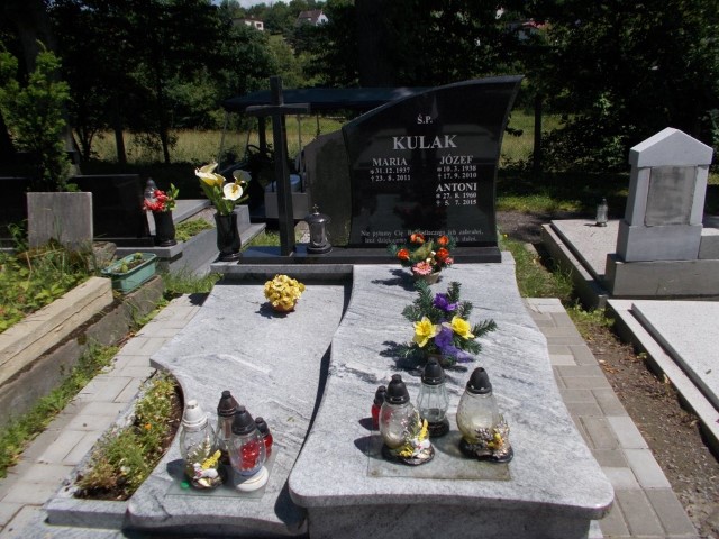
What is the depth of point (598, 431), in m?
2.183
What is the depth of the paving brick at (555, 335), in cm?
298.5
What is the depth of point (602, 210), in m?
4.219
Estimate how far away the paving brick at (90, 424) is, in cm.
233.8
